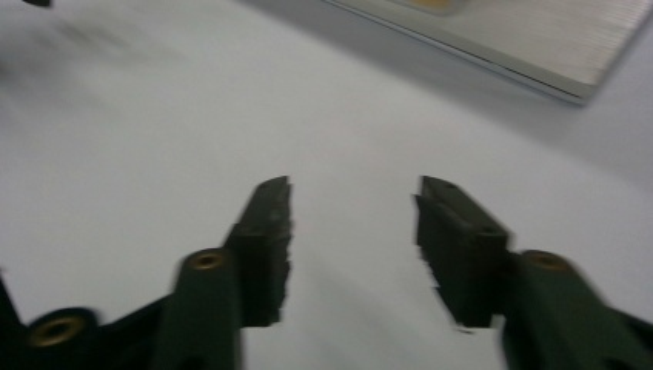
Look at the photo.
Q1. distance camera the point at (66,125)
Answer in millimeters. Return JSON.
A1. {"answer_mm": 250}

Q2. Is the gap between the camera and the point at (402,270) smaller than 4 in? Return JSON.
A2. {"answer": false}

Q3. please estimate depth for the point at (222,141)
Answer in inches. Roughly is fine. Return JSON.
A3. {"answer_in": 9}

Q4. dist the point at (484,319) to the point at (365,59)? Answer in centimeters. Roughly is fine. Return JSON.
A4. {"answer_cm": 22}

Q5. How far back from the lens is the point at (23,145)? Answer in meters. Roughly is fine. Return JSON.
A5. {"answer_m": 0.24}

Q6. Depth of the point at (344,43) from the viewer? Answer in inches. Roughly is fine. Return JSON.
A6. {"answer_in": 11}

